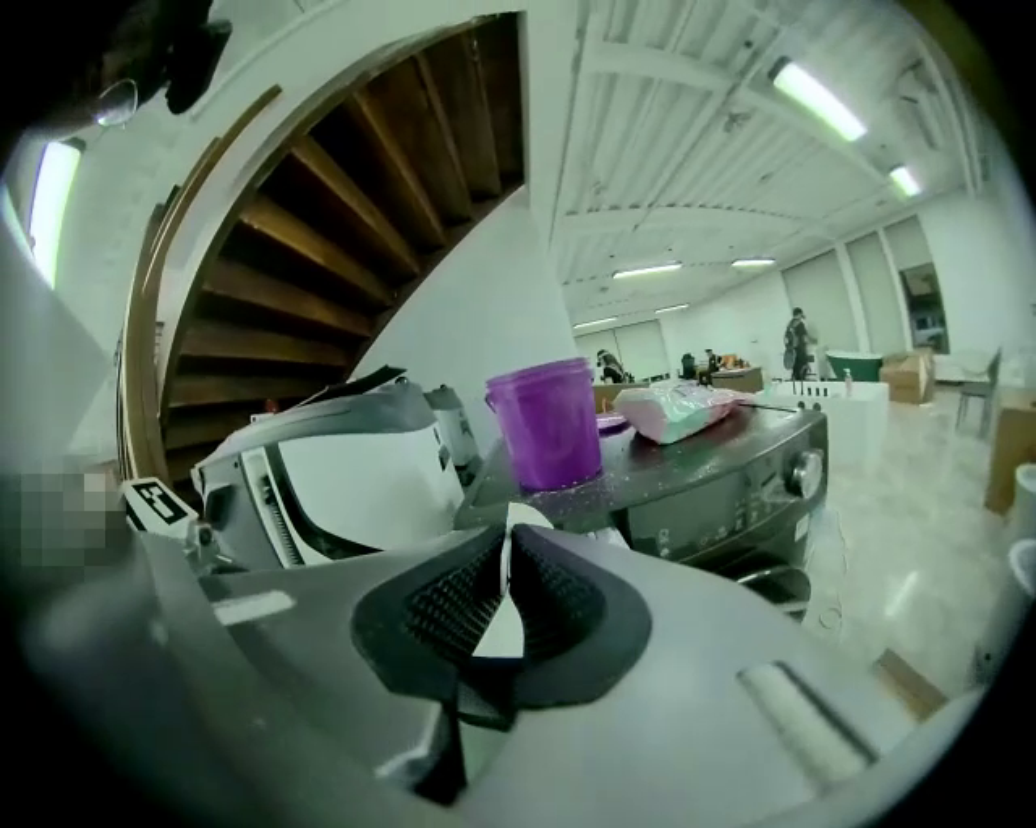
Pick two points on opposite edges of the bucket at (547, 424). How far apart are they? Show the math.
Physical size ≈ 12.5 cm
Edges: (506, 437), (594, 416)
Apparent size = sqrt((594 - 506)^2 + (437 - 416)^2) = 90 px
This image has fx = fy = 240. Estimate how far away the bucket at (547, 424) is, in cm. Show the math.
Depth = focal length * physical size / apparent size = 240 * 12.5 / 90 = 33.3 cm
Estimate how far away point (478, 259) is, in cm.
154.3
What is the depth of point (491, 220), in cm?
150.5
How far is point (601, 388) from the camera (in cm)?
115.2
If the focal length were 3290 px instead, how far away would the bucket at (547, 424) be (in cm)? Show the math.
Depth = focal length * physical size / apparent size = 3290 * 12.5 / 90 = 456.9 cm
